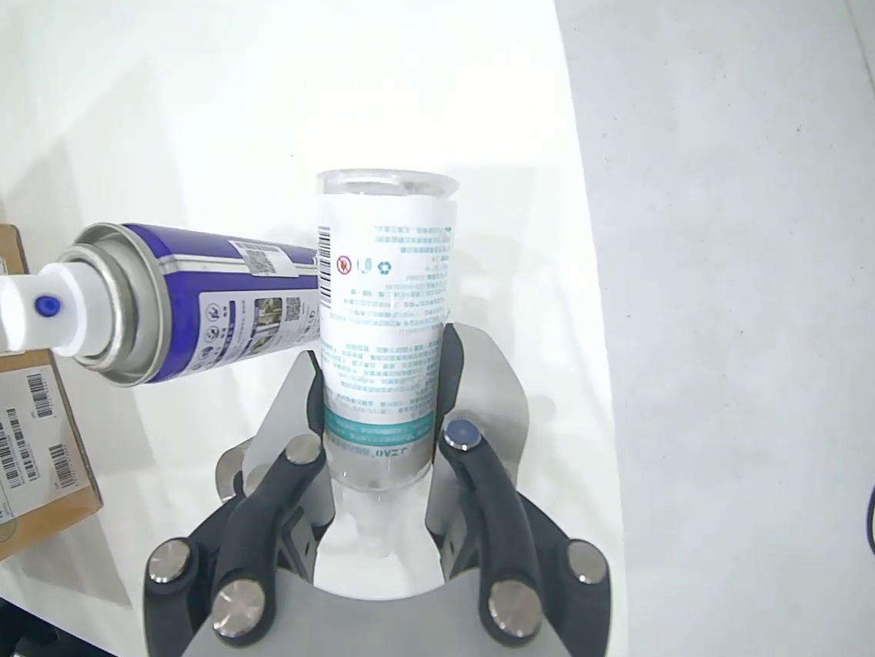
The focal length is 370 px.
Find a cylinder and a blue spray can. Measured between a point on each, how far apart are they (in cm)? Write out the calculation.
Cylinder: pixel (387, 226), depth ≈ 8.5 cm
Blue spray can: pixel (138, 302), depth ≈ 8.8 cm
Offset in the image plane ≈ 6.1 cm
Depth offset = 8.8 - 8.5 = 0.3 cm
Distance = √(offset in the image plane² + depth offset²) = √(6.1² + 0.3²) = 6.1 cm
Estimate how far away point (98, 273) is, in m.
0.086
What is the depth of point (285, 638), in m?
0.055
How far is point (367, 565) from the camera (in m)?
0.193
